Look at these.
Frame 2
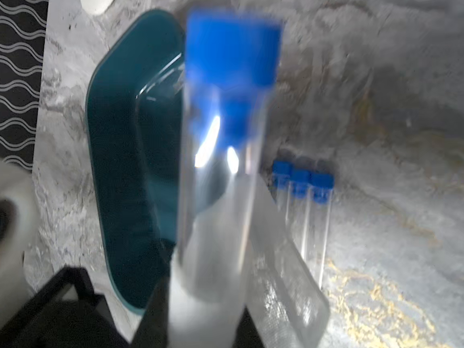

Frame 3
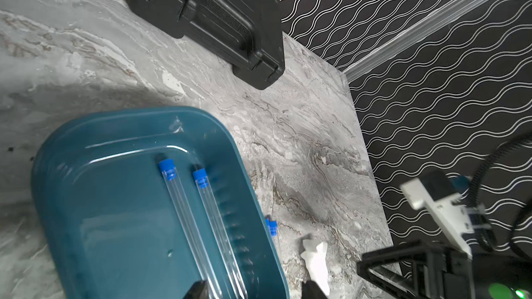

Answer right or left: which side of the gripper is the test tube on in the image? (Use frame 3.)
Left.

